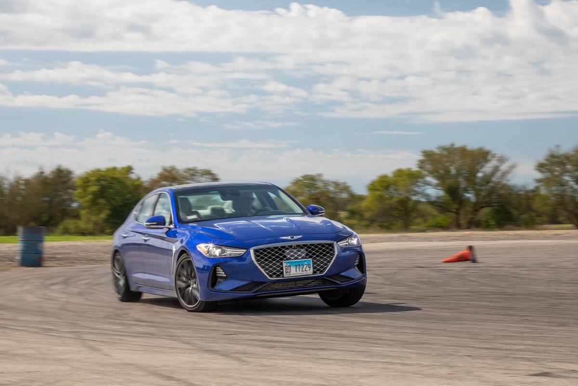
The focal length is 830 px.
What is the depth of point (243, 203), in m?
10.63
